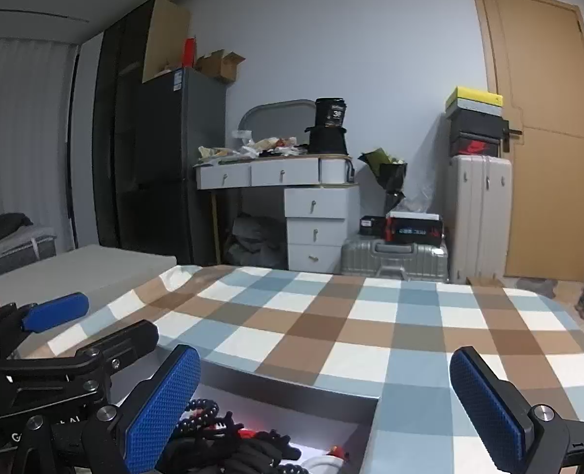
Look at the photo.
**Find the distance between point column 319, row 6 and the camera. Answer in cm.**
Point column 319, row 6 sits about 171.3 cm away.

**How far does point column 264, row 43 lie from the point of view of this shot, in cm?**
192.1 cm or so.

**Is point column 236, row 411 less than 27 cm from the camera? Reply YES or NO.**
YES

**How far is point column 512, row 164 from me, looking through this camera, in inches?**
Depth: 57.4 in.

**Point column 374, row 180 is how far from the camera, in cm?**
Its depth is about 176.7 cm.

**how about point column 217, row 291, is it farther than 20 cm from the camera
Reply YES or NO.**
YES

